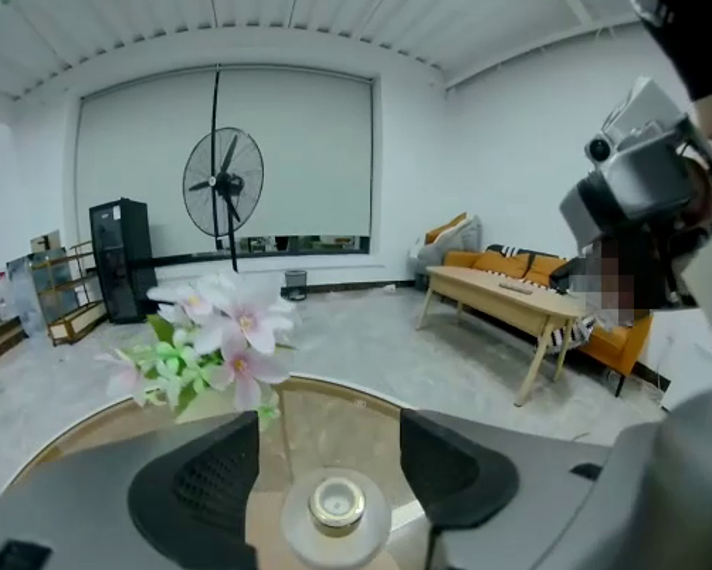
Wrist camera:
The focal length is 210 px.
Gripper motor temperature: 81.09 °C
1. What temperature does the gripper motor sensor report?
The gripper motor sensor reports 81.09 °C.
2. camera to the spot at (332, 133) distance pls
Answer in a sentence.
Seen from the camera, the spot at (332, 133) lies at a depth of 222 centimetres.
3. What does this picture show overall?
A wide-angle view from a gripper over a round glass table, in a white-walled room with furniture and decorations.
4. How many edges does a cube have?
A cube has 12 edges.
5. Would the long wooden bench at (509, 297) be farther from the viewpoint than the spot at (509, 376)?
no
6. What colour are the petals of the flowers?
The petals are white and pink.
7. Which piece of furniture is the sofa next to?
A wooden table
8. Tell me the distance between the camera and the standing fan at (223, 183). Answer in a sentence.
From where the picture was taken, the standing fan at (223, 183) is about 133 centimetres away.
